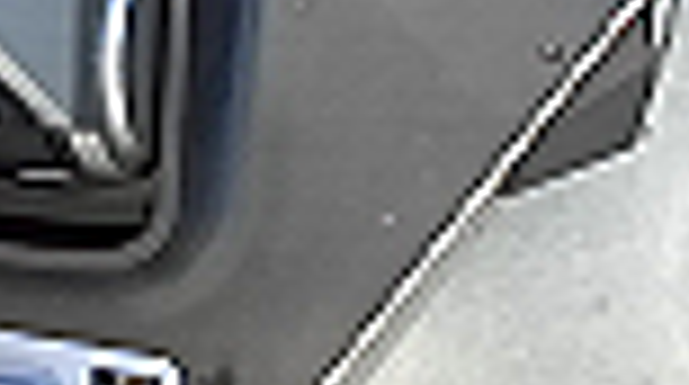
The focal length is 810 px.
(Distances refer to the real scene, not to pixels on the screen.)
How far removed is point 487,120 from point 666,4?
95 millimetres

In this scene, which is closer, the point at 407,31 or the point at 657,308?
the point at 407,31

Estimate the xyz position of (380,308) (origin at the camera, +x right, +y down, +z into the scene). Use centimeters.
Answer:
(1.6, 5.6, 39.8)

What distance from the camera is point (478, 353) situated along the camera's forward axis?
72.4 centimetres

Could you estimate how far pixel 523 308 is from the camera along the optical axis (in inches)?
28.12

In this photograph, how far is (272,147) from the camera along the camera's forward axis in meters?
0.409

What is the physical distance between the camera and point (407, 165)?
400mm

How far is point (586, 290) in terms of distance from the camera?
70.6 cm

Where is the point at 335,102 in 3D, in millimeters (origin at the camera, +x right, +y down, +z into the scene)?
(-5, -45, 405)

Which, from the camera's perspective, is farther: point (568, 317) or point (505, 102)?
point (568, 317)

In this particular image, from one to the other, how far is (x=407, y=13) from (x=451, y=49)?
0.028 meters

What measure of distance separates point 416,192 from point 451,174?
0.062 feet

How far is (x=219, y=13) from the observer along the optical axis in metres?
0.406

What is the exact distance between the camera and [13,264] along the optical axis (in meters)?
0.415

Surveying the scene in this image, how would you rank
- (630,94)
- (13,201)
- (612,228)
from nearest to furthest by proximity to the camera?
(630,94), (13,201), (612,228)

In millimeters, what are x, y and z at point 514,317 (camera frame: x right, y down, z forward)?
(141, 106, 717)

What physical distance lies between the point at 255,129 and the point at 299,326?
101 mm

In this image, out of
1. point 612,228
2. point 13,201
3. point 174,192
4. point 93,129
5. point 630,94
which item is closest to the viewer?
point 93,129

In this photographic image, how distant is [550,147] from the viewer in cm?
43.5

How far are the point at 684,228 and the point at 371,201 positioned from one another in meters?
0.386

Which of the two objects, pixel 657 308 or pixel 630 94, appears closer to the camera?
pixel 630 94

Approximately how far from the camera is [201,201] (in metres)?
0.406

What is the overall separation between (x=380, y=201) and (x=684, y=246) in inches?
15.19
